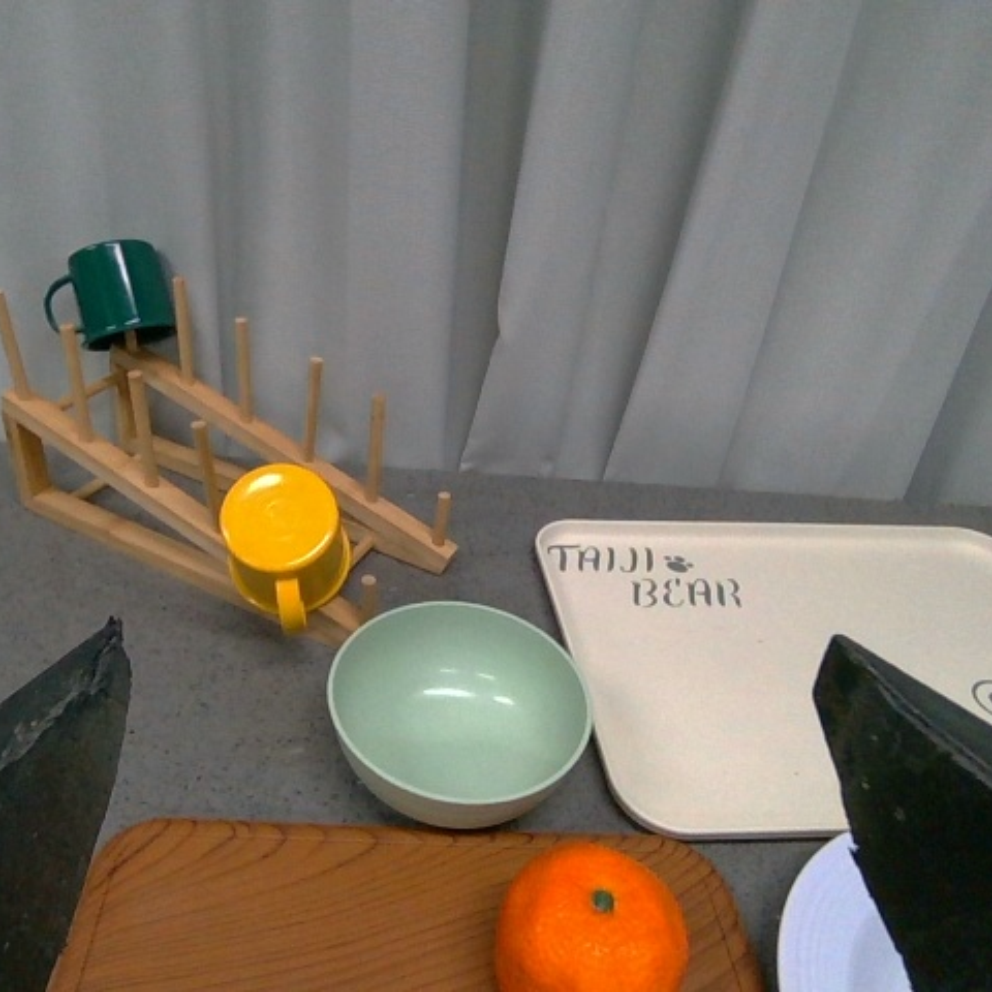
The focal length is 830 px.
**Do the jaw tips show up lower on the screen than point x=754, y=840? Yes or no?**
No.

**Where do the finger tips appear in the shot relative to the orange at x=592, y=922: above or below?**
Above.

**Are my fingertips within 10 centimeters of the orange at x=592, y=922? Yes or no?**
No.

